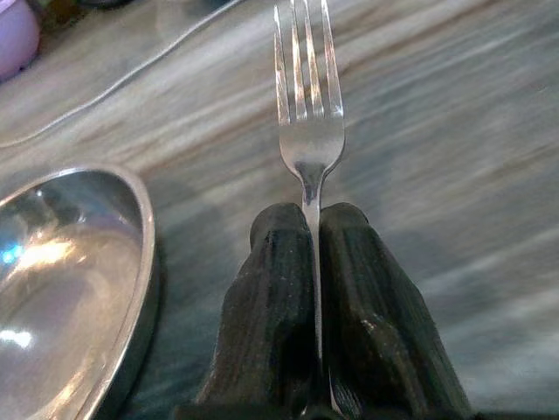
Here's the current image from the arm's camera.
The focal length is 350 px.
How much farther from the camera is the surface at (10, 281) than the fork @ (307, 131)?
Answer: roughly 31 mm
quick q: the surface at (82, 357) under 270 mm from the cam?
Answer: yes
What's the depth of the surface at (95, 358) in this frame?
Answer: roughly 127 mm
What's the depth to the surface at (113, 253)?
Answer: roughly 157 mm
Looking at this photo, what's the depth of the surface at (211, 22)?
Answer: roughly 264 mm
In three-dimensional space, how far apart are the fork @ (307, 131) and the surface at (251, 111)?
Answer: roughly 55 mm
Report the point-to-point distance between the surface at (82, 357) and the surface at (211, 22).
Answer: roughly 235 mm
